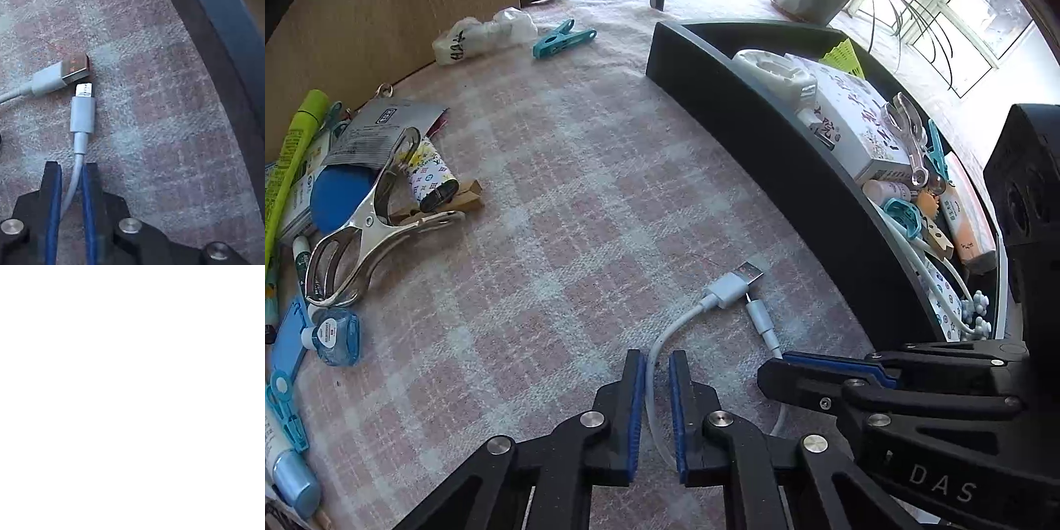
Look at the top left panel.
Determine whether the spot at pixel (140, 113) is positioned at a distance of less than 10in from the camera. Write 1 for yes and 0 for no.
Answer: 1
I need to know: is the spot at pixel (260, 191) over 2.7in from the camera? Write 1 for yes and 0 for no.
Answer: 1
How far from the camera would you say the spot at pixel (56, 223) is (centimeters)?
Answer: 8.9cm
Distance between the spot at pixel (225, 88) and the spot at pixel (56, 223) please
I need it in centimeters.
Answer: 7.3cm
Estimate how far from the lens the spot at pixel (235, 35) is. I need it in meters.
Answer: 0.071m
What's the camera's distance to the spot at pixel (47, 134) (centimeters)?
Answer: 13.6cm
